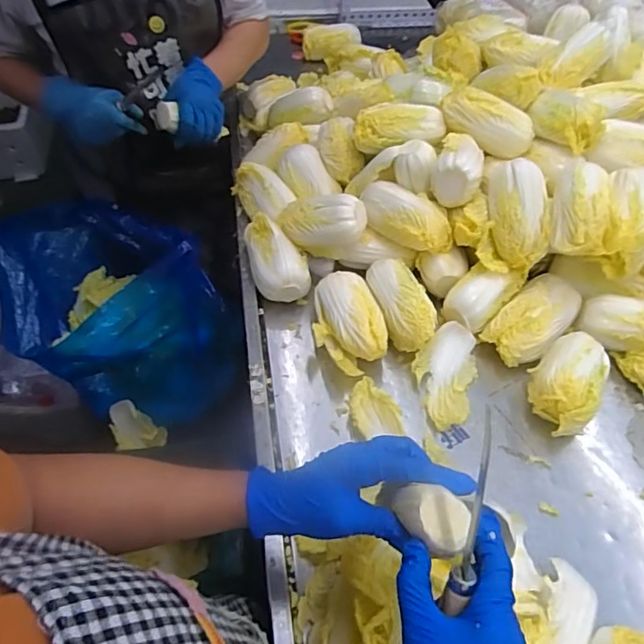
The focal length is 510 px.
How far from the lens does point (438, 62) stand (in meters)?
0.946

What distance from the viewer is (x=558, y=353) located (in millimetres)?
644

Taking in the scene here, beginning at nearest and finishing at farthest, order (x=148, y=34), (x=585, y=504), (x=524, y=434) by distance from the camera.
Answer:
(x=585, y=504) → (x=524, y=434) → (x=148, y=34)

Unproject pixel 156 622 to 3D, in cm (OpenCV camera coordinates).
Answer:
(-8.0, 14.6, 25.0)

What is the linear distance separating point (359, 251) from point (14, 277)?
1.949ft

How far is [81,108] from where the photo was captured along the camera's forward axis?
0.805 meters

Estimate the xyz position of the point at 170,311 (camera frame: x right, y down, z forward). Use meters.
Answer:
(-0.279, -0.019, 0.948)

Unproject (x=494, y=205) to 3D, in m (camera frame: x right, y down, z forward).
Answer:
(0.237, -0.160, 0.705)

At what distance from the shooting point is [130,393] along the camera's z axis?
0.943 m

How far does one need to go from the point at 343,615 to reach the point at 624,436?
0.414 m

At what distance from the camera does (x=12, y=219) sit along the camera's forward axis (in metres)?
0.966

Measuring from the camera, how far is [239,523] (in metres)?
0.418

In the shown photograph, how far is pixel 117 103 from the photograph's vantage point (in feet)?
2.656

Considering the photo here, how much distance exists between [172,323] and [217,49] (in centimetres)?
50.4

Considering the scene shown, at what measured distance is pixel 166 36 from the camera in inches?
31.92

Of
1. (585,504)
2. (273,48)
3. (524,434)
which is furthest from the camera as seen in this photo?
(273,48)

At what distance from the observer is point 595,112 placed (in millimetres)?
732

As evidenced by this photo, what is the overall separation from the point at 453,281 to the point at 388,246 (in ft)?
0.363

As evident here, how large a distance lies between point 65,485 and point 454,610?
29.2cm

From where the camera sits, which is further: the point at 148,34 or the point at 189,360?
the point at 189,360

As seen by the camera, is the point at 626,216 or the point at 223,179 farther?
the point at 223,179

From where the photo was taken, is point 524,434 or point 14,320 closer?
point 524,434

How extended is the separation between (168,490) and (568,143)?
71.8cm
